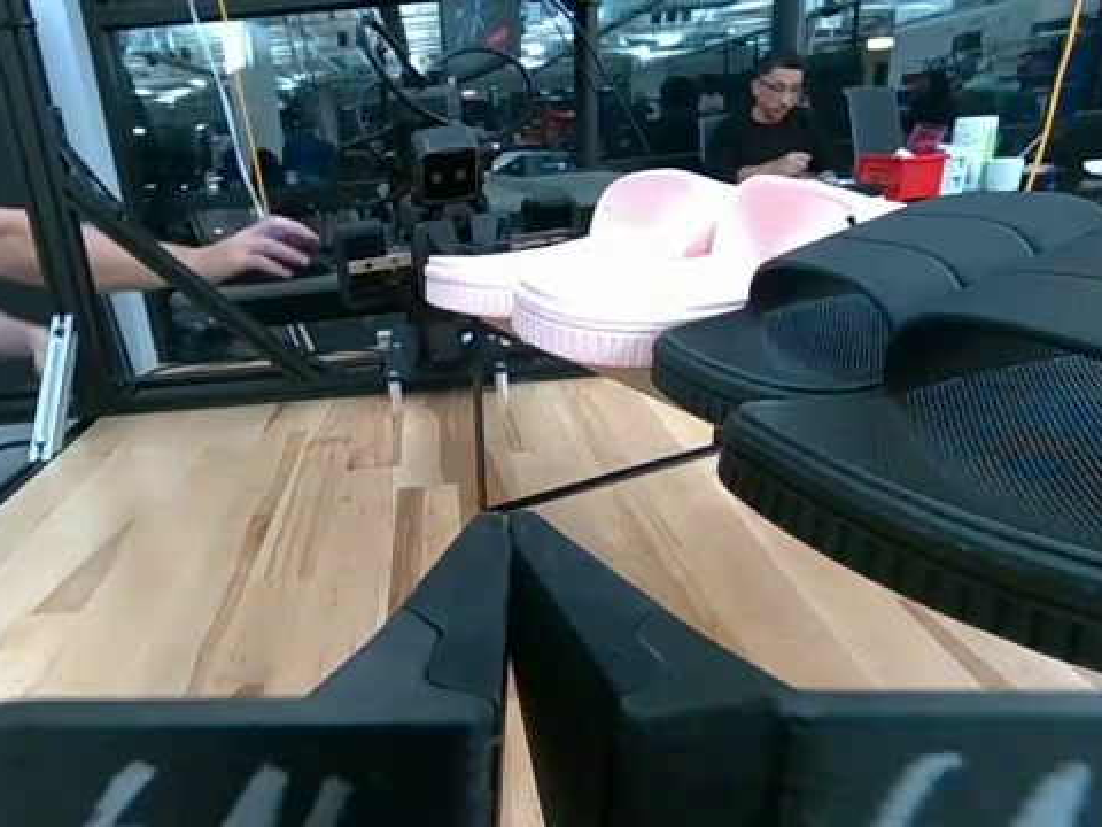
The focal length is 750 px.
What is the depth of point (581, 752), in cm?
6.9
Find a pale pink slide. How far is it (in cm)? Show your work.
Position in the image: (662, 205)
Endpoints: (426, 290), (734, 192)
Span in the image = sqrt((734 - 426)^2 + (290 - 192)^2) = 323 px
Real span: about 17.7 cm
Distance = focal length * real span / span in the image = 750 * 17.7 / 323 = 41.1 cm
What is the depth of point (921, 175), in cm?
236.1
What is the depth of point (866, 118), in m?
3.31
